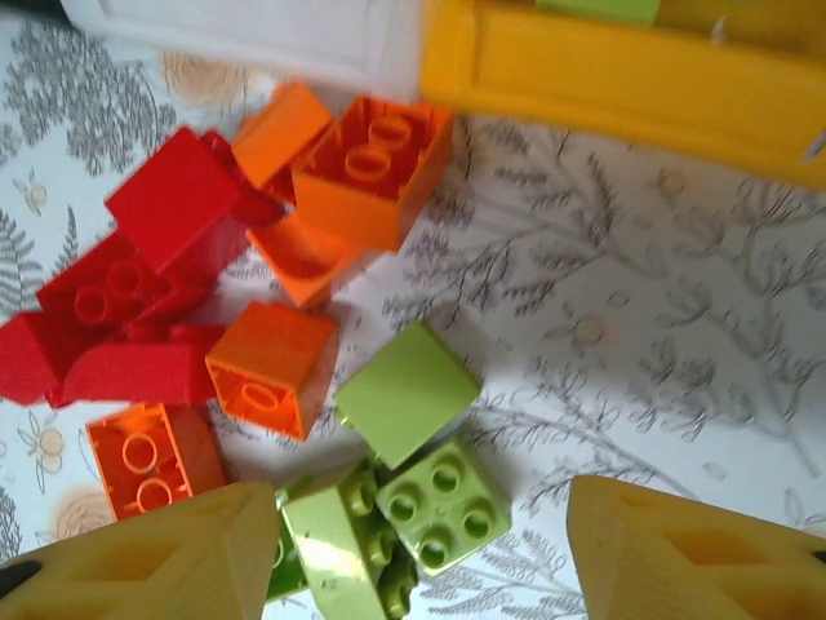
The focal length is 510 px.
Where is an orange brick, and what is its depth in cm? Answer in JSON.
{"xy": [271, 364], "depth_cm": 15.4}
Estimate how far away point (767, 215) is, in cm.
15.7
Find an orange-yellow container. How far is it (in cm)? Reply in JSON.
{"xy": [729, 91], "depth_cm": 12.2}
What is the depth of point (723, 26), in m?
0.16
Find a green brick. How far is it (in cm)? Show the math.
Position in the image: (414, 386)
Opposite edges: (361, 434), (452, 353)
Size in pixels = √((452 − 361)² + (434 − 353)²) = 122 px
Real size ≈ 3.9 cm
Depth = focal length × real size ÷ size in pixels = 510 × 3.9 ÷ 122 = 16.3 cm
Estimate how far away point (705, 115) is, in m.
0.13
